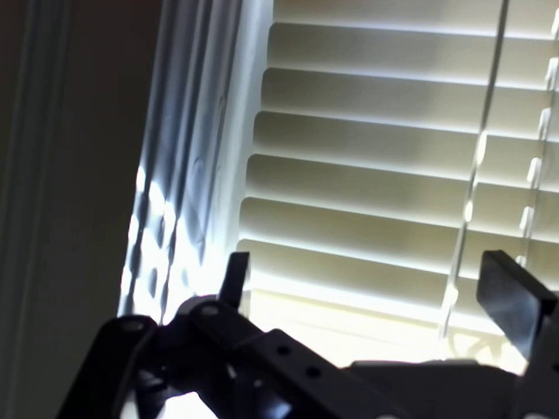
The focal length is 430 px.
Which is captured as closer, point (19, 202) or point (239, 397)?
point (239, 397)

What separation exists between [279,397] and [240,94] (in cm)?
15.7

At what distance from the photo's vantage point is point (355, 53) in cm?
20.1

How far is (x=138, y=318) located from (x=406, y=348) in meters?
0.140

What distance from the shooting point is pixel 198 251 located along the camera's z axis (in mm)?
205

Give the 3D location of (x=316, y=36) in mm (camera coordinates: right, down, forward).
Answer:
(18, -83, 205)

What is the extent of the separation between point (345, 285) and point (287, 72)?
107 mm

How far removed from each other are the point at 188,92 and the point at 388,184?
0.327 ft

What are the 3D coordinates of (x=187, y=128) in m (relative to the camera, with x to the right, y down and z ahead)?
(-0.041, -0.036, 0.191)

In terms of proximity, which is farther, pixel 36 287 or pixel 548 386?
pixel 36 287

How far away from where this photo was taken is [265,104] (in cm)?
21.0

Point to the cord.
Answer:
[474,178]

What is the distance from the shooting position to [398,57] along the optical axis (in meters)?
0.197

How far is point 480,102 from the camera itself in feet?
0.621

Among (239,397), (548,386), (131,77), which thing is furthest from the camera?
(131,77)

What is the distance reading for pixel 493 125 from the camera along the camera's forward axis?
188mm

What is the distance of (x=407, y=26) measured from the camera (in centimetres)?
19.6

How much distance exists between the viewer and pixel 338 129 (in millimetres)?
203
